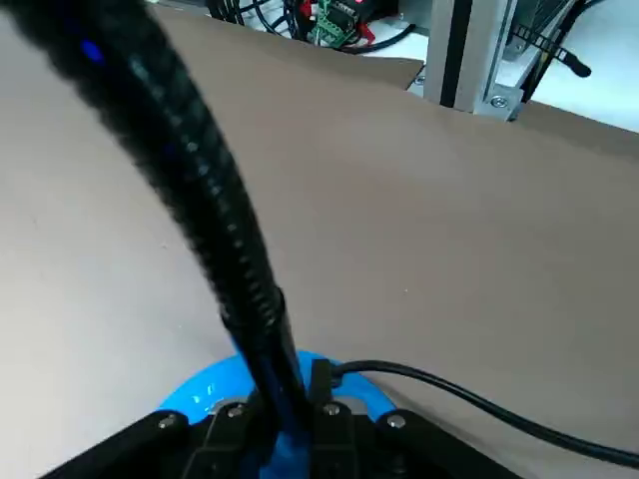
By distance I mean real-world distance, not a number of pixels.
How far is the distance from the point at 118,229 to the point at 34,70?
26.9cm

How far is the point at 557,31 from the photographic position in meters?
0.33

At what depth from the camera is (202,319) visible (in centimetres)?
21.8

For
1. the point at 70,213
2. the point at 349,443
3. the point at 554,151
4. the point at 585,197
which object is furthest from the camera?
the point at 70,213

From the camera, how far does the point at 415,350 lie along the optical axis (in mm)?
193

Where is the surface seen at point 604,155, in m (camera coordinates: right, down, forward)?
(0.179, -0.054, 0.241)

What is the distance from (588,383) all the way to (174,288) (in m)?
0.22

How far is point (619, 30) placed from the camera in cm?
32.0

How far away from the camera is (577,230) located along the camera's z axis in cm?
21.6

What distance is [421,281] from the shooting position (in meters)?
0.21

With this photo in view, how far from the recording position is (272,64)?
34.4 centimetres

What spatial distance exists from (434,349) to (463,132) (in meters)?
0.16

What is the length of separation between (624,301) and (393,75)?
8.75 inches

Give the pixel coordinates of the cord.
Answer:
[469, 397]

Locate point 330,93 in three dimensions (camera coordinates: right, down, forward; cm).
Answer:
(0.8, -11.9, 31.0)

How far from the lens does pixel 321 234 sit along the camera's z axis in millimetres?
239

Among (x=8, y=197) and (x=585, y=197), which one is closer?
(x=585, y=197)

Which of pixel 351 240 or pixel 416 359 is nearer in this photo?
pixel 416 359
